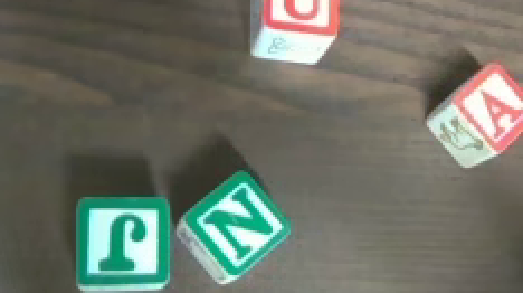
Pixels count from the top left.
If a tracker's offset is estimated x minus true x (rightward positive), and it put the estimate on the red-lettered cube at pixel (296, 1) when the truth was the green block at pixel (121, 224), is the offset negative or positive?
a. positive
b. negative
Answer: a
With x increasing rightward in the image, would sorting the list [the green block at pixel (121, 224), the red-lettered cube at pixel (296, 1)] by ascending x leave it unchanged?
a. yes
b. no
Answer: a
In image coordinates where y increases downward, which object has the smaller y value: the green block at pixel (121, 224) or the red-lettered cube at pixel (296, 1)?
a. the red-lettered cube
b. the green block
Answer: a
